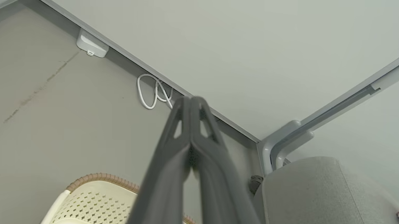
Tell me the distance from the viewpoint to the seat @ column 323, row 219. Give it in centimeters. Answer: Maybe 57.0 cm.
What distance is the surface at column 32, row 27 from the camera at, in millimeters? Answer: 683 mm from the camera.
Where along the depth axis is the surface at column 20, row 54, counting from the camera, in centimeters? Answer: Its depth is about 61.3 cm.
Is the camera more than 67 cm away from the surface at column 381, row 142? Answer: yes
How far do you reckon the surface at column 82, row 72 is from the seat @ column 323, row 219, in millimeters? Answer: The distance is about 710 mm.
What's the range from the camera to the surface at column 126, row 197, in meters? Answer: It's 0.455 m away.
